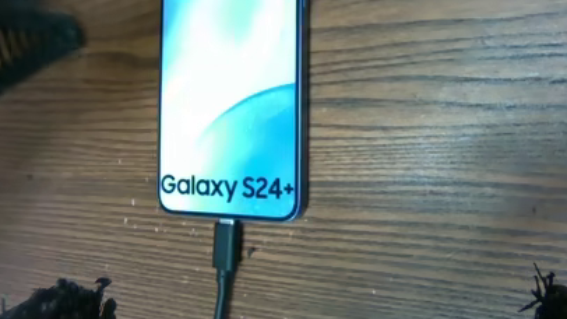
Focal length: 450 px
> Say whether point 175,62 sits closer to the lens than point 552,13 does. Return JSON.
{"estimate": false}
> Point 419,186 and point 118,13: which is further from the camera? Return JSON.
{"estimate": "point 118,13"}
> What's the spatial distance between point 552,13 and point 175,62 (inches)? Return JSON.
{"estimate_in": 6.4}
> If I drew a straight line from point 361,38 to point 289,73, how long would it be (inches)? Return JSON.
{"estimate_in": 1.3}
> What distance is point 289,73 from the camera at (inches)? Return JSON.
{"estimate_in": 7.5}
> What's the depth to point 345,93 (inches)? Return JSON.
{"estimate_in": 7.4}
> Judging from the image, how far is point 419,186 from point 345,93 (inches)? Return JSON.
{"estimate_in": 1.9}
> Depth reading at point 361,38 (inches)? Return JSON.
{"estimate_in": 7.3}
